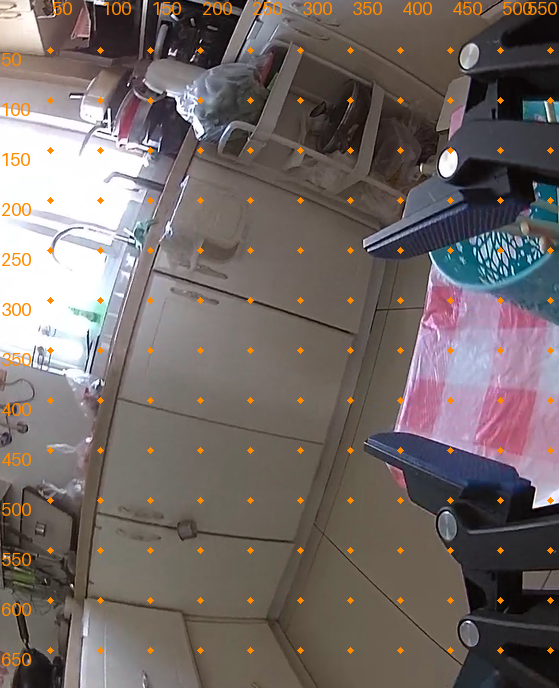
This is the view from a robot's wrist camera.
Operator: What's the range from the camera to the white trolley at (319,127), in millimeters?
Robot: approx. 1107 mm
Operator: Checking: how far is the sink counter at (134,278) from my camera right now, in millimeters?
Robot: approx. 1070 mm
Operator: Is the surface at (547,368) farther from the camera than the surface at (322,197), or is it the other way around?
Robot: the surface at (322,197)
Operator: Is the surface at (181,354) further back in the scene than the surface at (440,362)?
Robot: yep
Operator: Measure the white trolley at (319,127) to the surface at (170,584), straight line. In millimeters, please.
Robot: approx. 1631 mm
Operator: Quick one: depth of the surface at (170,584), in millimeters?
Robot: approx. 1133 mm
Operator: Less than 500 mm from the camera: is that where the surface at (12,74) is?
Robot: nope
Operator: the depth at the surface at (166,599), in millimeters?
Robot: approx. 1128 mm
